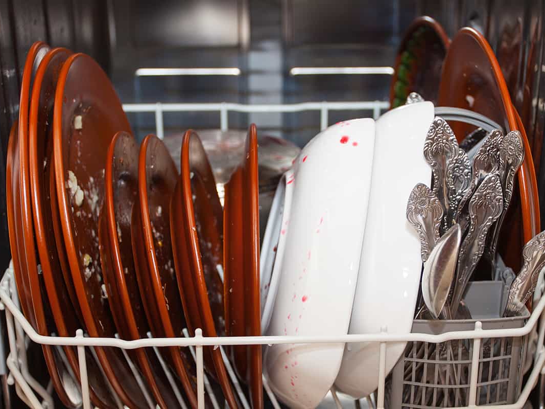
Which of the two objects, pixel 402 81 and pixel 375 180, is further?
pixel 402 81

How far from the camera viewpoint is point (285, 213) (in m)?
0.56

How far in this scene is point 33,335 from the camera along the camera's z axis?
505 mm

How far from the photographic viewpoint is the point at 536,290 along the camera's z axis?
0.58m

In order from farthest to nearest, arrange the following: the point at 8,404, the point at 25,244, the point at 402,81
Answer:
the point at 402,81 → the point at 8,404 → the point at 25,244

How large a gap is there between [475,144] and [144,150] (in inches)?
13.8

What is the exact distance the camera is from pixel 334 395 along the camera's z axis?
59 centimetres

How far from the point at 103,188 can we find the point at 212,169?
0.25 m

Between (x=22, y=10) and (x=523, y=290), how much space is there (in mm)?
579

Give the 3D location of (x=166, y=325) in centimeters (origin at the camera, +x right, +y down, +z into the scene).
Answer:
(-9, 11, 52)

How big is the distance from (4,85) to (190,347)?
1.05ft

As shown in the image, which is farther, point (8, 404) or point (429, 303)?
point (8, 404)

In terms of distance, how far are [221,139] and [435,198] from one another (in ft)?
1.96

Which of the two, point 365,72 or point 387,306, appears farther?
point 365,72

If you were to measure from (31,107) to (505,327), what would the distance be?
458mm

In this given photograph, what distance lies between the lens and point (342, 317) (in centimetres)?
49

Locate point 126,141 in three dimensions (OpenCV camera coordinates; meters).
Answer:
(-0.16, -0.07, 0.65)

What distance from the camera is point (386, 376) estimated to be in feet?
1.75

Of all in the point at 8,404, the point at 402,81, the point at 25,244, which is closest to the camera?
the point at 25,244

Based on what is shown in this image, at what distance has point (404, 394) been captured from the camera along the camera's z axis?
55 centimetres

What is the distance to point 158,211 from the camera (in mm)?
673

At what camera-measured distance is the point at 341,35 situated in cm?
114

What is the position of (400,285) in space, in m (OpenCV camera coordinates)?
(0.11, 0.07, 0.49)
